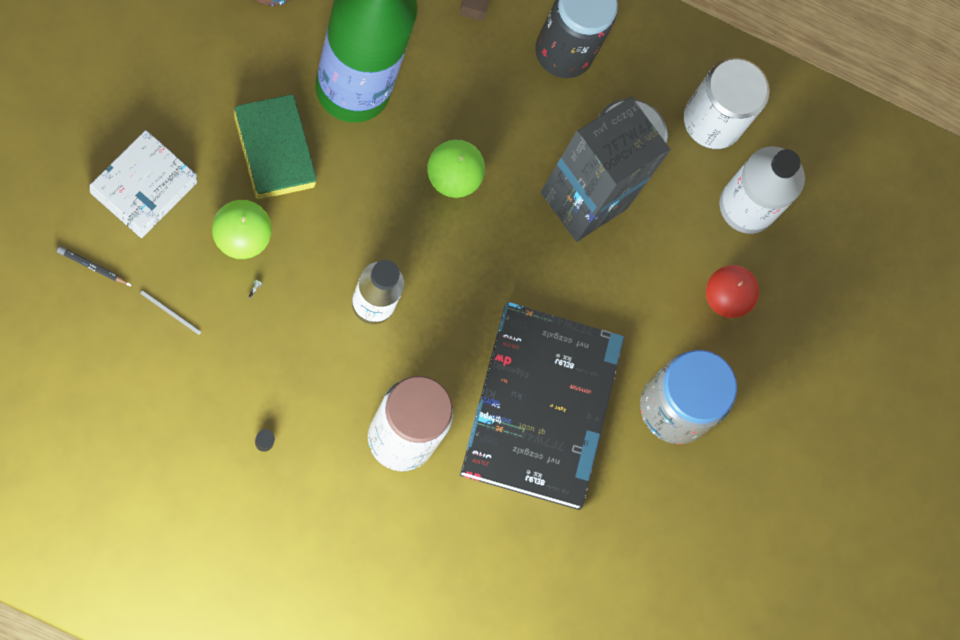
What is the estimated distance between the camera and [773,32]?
11.159 ft

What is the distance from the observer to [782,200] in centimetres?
234.3

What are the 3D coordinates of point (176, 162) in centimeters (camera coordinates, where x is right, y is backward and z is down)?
(-33.7, -232.8, -17.5)

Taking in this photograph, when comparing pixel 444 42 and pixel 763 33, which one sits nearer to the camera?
pixel 444 42

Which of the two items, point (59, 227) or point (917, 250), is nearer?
point (59, 227)

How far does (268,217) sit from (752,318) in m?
0.57

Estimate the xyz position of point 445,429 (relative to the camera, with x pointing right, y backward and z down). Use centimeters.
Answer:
(-3.6, -217.3, 11.4)

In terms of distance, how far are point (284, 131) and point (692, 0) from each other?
3.982 ft

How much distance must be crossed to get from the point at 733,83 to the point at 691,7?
0.18m

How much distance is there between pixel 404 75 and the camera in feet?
7.97

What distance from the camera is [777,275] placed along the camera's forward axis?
2440 millimetres

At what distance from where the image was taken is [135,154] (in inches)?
91.46

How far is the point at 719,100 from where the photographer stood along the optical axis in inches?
93.12

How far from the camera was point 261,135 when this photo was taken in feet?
7.73

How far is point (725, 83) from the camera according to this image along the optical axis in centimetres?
237.2

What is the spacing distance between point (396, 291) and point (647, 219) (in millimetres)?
343
